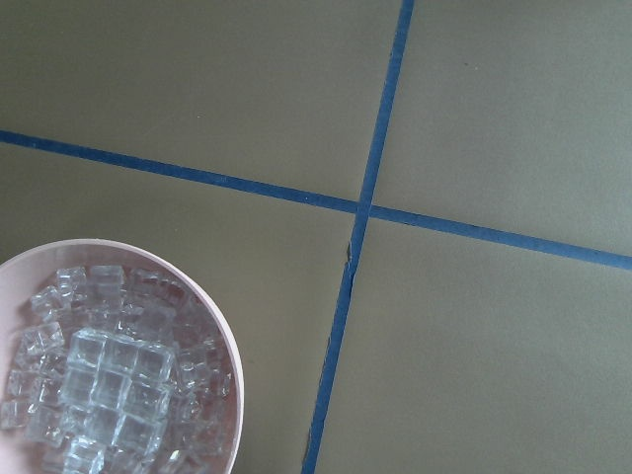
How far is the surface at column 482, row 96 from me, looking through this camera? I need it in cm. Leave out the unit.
37.4
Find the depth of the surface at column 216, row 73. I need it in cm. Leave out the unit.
39.0
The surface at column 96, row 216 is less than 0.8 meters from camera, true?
yep
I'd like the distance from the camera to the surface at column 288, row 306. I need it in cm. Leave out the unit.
37.1
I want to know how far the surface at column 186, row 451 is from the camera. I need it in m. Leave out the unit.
0.318
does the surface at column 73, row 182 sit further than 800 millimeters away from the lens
nope
